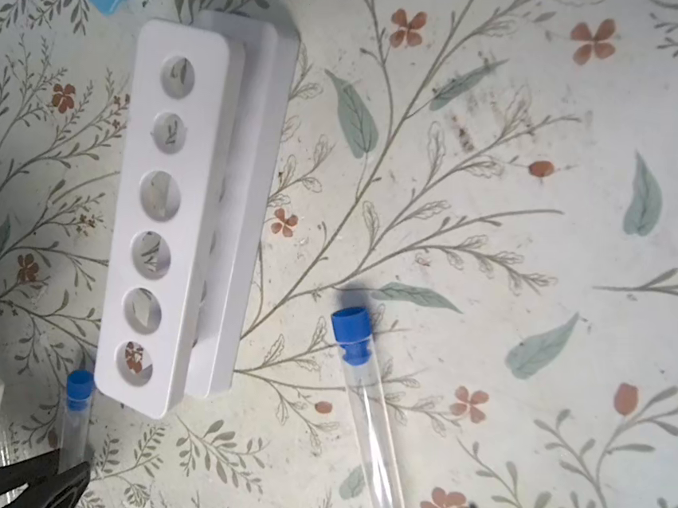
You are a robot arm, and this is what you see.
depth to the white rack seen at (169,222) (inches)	7.4
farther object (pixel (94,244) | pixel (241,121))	pixel (94,244)
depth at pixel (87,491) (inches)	11.5
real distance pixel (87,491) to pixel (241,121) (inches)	8.7
